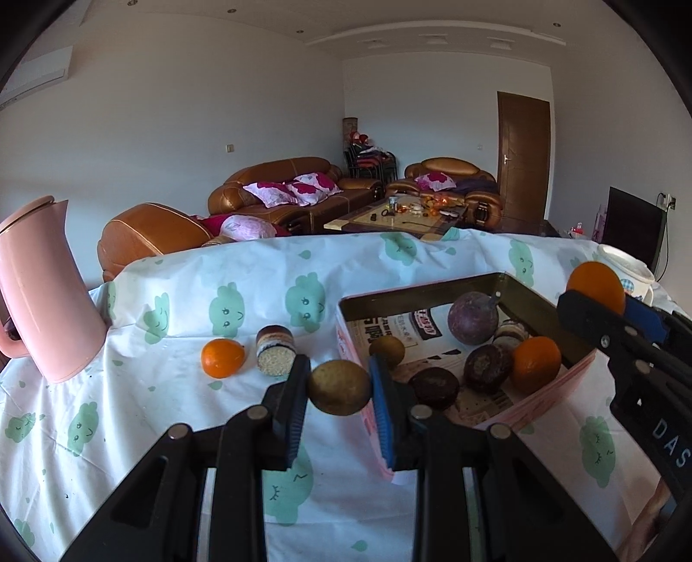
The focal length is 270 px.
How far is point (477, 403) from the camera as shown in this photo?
17.2 cm

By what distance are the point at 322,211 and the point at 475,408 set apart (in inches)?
93.68

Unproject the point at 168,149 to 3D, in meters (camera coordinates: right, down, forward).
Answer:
(-1.541, -1.329, 1.761)

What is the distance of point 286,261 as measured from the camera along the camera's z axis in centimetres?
29.2

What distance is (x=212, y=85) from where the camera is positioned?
6.040 ft

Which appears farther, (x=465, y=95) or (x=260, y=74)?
(x=465, y=95)

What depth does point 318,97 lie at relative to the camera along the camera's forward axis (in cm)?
325.7

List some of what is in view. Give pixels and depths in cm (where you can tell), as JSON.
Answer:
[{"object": "brown fruit", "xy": [340, 387], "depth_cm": 10.0}, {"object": "tin", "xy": [575, 368]}, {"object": "layered roll", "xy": [276, 356], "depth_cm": 20.6}, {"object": "worktop", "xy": [173, 411], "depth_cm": 17.7}]

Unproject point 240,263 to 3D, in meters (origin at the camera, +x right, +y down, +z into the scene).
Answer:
(-0.115, -0.038, 0.297)

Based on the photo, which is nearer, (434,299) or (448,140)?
(434,299)

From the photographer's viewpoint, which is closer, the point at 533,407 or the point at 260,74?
the point at 533,407

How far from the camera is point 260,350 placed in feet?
0.669

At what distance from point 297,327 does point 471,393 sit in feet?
0.577

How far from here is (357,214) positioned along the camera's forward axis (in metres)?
1.864

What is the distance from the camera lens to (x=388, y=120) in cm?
367.4

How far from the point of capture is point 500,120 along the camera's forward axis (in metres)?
2.858

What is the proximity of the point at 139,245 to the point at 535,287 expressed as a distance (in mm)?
1332

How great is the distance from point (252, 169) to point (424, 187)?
2170mm
